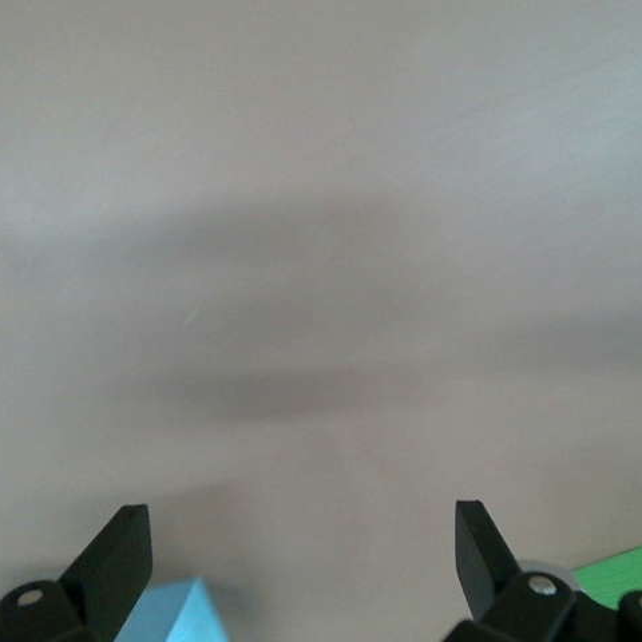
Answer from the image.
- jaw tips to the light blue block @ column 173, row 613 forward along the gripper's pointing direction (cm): 16
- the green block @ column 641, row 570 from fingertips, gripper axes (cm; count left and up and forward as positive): (-19, -10, 13)
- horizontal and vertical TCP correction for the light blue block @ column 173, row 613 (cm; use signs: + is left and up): (10, -15)
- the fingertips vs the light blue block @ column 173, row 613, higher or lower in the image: higher
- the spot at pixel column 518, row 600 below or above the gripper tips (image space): below
